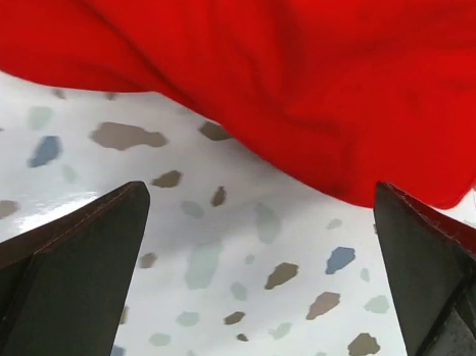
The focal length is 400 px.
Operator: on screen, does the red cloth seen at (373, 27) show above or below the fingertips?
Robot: above
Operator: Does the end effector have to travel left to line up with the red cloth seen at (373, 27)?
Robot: no
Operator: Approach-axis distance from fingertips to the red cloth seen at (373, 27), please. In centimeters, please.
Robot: 7.8 cm
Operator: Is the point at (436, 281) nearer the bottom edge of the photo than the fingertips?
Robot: yes
